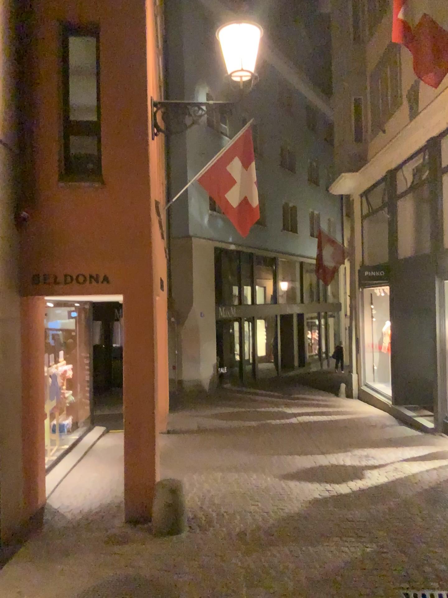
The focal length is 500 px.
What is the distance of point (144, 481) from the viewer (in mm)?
4516

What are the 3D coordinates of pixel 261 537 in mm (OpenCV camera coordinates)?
(321, 2048, 4172)

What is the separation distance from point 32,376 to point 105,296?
0.97m

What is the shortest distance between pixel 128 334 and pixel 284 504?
89.3 inches

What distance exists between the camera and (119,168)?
15.5ft

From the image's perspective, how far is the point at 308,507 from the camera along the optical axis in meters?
4.83

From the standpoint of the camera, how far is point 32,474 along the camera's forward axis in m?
4.45

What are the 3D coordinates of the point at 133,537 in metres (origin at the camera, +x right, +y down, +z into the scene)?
(-0.75, 2.03, 4.14)

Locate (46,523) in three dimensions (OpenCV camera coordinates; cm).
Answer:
(-155, 203, 438)

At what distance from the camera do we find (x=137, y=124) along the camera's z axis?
4.76 metres

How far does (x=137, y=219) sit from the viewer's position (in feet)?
15.5

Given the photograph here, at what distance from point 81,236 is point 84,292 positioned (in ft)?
1.73

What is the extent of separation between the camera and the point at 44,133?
4.65m

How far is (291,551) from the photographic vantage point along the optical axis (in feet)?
12.8

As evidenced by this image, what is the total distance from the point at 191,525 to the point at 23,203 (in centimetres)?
329

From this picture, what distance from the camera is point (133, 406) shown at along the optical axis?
4633mm

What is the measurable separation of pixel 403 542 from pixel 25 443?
11.0ft
